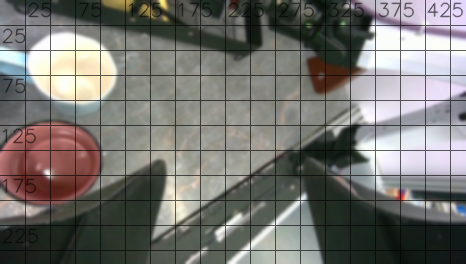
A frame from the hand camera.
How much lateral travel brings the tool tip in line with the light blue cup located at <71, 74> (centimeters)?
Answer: Left by 23.6 cm
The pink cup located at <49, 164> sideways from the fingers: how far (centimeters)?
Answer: Left by 25.3 cm
